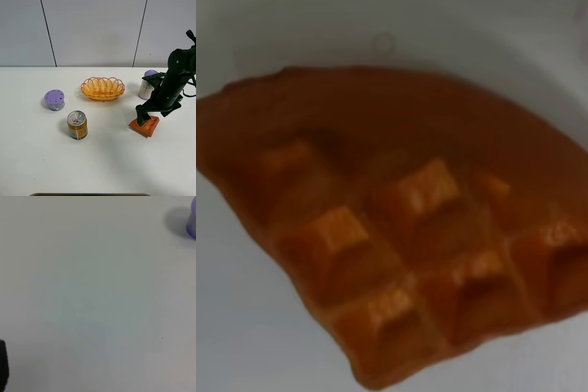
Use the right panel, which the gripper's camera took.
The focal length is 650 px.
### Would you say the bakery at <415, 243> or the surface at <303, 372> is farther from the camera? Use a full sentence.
For the bakery at <415, 243> versus the surface at <303, 372>, the deeper object is the surface at <303, 372>.

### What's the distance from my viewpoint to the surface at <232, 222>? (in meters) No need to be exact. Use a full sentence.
From the lens, the surface at <232, 222> is about 0.16 meters away.

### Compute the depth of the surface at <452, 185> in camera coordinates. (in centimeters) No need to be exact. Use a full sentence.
The estimated depth of the surface at <452, 185> from the camera is 12 centimeters.

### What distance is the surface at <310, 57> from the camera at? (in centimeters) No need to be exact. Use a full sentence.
Along the camera's viewing axis, the surface at <310, 57> is 14 centimeters out.

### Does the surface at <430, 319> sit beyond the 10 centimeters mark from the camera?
yep

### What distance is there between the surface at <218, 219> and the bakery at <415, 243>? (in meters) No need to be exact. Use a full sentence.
As the crow flies, the surface at <218, 219> to the bakery at <415, 243> is 0.06 meters.

